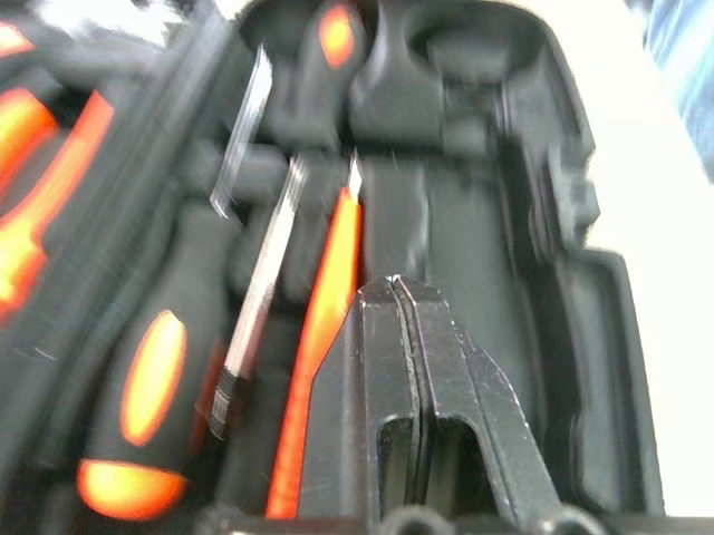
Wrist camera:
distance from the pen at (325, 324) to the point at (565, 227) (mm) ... 75
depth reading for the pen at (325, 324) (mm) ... 116
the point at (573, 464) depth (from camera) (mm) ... 97
